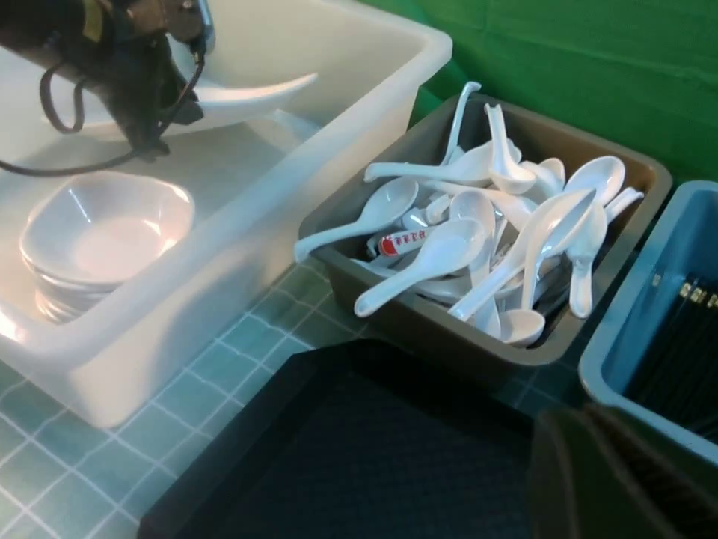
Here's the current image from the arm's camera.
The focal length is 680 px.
- Pixel (446, 90): less than 1m from camera?
- yes
- How far is pixel (217, 331) from me, looking through this camera?
- I'd say 0.59m.
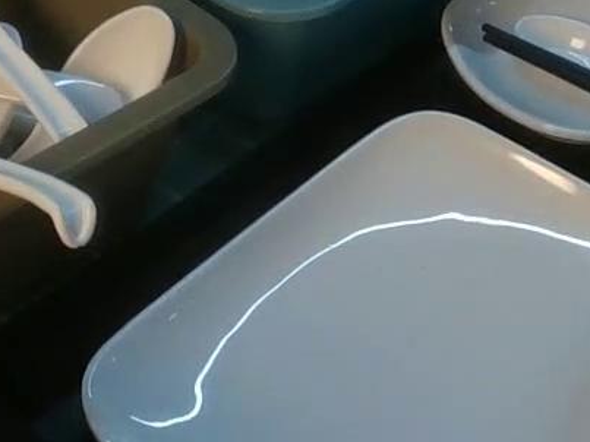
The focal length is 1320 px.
- Pixel (82, 249): less than 0.84m from camera?
- yes
- How far is pixel (510, 13) from me, looking through this camera?
- I'd say 0.66m.
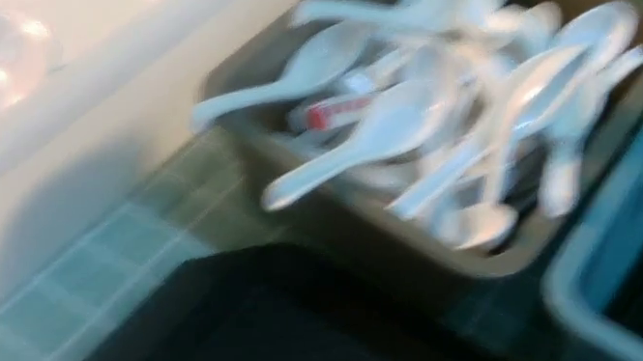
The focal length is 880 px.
- Pixel (1, 258): less than 0.3m from camera?
- no
- How far is pixel (143, 166) from me, looking through this camera?
- I'd say 0.60m.
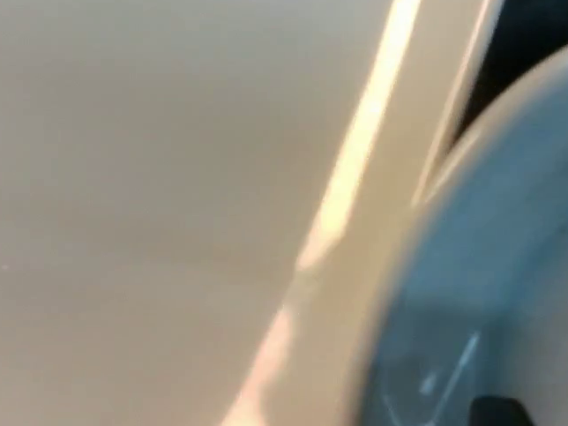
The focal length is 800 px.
- Pixel (22, 269): less than 0.08m from camera?
- no
- How far is pixel (551, 78) from me, looking through this camera?
- I'd say 0.12m.
